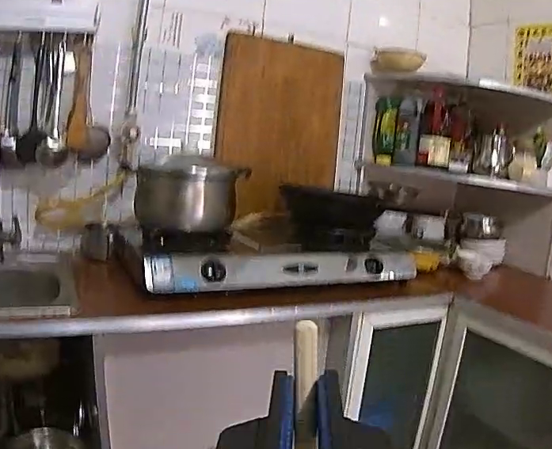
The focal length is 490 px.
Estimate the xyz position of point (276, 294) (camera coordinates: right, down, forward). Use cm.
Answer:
(0.1, 15.3, 106.1)

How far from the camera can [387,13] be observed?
5.573 feet

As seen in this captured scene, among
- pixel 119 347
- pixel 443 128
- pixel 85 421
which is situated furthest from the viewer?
pixel 443 128

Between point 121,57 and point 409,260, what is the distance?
0.989 meters

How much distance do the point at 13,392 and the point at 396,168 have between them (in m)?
1.411

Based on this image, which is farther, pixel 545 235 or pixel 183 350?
pixel 545 235

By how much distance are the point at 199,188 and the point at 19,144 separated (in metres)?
0.507

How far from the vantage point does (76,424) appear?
1156mm

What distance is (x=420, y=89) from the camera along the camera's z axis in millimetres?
1633

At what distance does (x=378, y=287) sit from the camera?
1207mm

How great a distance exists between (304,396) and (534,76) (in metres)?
1.882

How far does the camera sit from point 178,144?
144.2 centimetres

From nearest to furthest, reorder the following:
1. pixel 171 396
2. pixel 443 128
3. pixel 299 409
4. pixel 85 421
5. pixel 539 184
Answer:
pixel 299 409, pixel 171 396, pixel 85 421, pixel 539 184, pixel 443 128

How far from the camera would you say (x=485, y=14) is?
71.15 inches

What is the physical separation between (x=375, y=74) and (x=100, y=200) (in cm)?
102.0

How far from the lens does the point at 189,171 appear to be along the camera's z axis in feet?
3.494

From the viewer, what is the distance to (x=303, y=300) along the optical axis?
41.77 inches

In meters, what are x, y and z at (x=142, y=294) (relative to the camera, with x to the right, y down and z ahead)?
(-0.283, 0.145, 0.997)

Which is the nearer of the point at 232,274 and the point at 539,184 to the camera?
the point at 232,274

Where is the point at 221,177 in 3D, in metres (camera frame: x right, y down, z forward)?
(-0.124, -0.107, 1.107)

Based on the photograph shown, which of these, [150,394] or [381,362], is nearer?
[150,394]

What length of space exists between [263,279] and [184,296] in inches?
6.85

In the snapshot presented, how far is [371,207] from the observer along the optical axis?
49.93 inches
